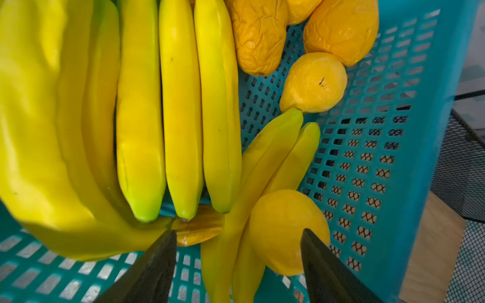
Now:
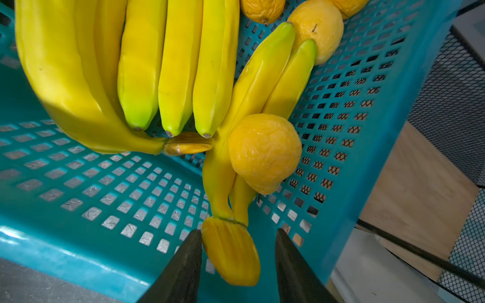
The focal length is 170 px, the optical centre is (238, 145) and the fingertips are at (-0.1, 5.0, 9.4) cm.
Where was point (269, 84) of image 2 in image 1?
[278, 160]
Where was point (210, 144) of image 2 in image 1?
[221, 225]
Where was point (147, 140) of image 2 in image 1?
[150, 233]
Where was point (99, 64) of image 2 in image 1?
[89, 156]
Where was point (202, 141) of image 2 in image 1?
[212, 223]
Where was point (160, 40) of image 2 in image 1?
[159, 115]
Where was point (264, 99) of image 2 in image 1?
[272, 171]
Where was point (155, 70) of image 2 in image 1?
[159, 150]
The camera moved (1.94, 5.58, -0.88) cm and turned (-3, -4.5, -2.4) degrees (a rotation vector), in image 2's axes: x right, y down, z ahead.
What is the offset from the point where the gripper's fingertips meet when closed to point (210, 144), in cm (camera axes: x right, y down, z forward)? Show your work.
Match in image 1: (221, 225)
Lens distortion: small
With the camera's turn undone = (221, 225) rotated by (3, 4.5, 2.4) degrees = (232, 214)
Disparity in y = 214 − 144 = 70 px
Pixels from centre = 214 − 145 = 69 px
Depth = (focal length × move down − pixels from centre × move ahead) ÷ disparity = (170 × 5.58 − 69 × (-0.88)) ÷ 70 = (948.6 − (-60.72)) ÷ 70 = 1009.32 ÷ 70 = 14.4 cm
Right of the camera = (x − centre x) × depth ÷ focal length = (210 − 238) × 14.4 ÷ 170 = -2.4 cm
Down from the camera = (y − centre y) × depth ÷ focal length = (144 − 145) × 14.4 ÷ 170 = -0.1 cm
From the fingertips = (right, down, depth) − fingertips = (-2.4, -0.1, 14.4) − (-0.1, 5.0, 9.4) = (-2.3, -5.1, 5.0) cm
Would the fingertips close on that exact spot? no
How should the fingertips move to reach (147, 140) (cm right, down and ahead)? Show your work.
Match in image 1: (150, 233)
Lens distortion: small
With the camera's turn undone = (150, 233) rotated by (3, 4.5, 2.4) degrees = (165, 216)
Disparity in y = 216 − 140 = 76 px
Pixels from centre = 216 − 145 = 71 px
Depth = (focal length × move down − pixels from centre × move ahead) ÷ disparity = (170 × 5.58 − 71 × (-0.88)) ÷ 76 = (948.6 − (-62.48)) ÷ 76 = 1011.08 ÷ 76 = 13.3 cm
Right of the camera = (x − centre x) × depth ÷ focal length = (147 − 238) × 13.3 ÷ 170 = -7.1 cm
Down from the camera = (y − centre y) × depth ÷ focal length = (140 − 145) × 13.3 ÷ 170 = -0.4 cm
From the fingertips = (right, down, depth) − fingertips = (-7.1, -0.4, 13.3) − (-0.1, 5.0, 9.4) = (-7.0, -5.4, 3.9) cm
Would the fingertips close on that exact spot? no
